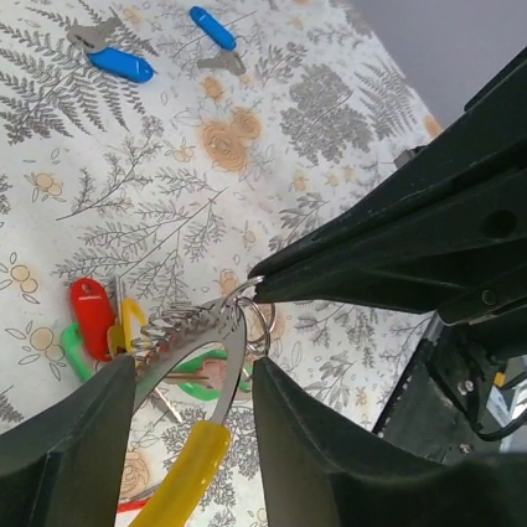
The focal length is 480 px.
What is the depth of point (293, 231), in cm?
38.3
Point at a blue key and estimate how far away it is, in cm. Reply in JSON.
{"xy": [113, 61], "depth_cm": 33.4}
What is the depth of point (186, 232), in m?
0.322
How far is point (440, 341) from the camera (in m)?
0.433
